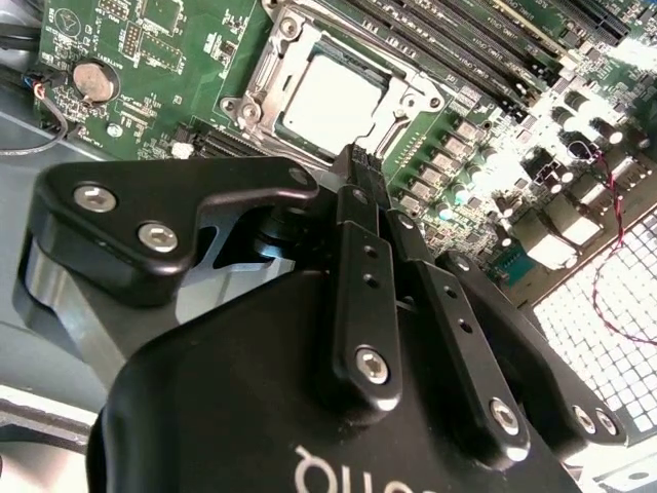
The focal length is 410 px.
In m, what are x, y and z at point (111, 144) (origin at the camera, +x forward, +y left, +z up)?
(0.240, 0.127, 0.060)

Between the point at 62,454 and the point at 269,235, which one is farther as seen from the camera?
the point at 62,454

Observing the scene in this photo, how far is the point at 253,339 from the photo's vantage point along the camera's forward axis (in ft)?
0.234

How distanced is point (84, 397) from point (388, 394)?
0.123 m

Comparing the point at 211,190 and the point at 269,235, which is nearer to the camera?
the point at 211,190

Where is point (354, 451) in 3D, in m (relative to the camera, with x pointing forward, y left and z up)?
(0.062, -0.004, -0.032)

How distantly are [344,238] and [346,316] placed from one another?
0.093 ft

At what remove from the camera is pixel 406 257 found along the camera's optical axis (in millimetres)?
115

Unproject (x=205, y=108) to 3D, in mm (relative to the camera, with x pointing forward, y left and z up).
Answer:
(224, 66, 75)

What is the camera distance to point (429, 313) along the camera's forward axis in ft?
0.312

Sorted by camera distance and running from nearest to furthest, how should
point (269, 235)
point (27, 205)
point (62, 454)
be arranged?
point (269, 235)
point (27, 205)
point (62, 454)

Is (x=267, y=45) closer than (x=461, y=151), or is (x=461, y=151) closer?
(x=267, y=45)

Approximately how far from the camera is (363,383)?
0.065 metres

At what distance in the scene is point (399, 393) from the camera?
2.66 inches

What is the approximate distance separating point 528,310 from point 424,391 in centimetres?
20.4

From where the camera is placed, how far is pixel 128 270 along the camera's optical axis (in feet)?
0.231

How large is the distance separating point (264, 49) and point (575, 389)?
190mm

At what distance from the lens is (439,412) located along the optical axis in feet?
0.252

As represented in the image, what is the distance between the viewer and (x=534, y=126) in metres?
0.221

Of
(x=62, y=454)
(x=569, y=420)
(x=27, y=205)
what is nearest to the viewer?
(x=569, y=420)

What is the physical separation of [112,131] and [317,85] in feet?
0.401

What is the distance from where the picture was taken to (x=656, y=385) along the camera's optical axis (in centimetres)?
17.2
